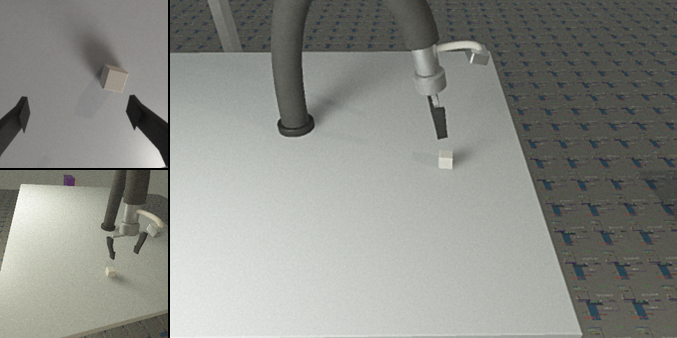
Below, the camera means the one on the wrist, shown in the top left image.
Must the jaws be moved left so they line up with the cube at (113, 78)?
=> No
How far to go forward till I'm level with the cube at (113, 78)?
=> 2.0in
